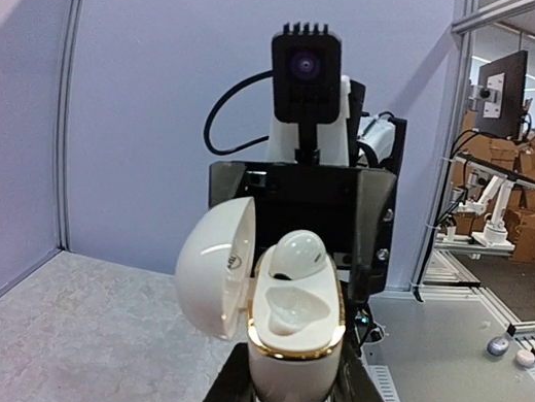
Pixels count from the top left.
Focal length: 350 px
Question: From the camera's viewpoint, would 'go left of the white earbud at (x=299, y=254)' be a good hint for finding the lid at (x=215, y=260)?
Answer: yes

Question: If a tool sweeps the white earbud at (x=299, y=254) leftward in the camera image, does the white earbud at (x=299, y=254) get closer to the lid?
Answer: yes

